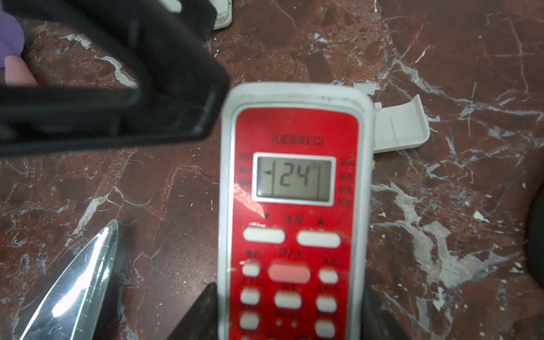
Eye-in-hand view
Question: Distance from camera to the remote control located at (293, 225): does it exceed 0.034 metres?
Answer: Yes

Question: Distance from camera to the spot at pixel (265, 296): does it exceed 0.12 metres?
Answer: No

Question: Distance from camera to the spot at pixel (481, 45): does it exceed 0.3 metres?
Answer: No

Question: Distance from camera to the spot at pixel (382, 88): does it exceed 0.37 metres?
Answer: No

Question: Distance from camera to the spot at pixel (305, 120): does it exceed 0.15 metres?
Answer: No

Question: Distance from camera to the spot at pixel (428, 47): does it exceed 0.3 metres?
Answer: No

